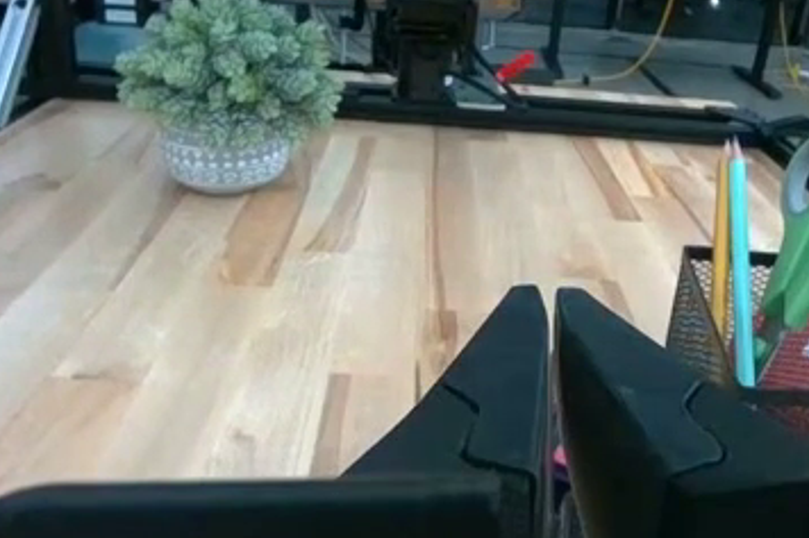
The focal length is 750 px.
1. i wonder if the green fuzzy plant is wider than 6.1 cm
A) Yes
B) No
A
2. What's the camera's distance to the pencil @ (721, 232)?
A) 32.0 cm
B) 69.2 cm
A
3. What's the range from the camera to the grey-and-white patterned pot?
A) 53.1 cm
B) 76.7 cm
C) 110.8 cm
A
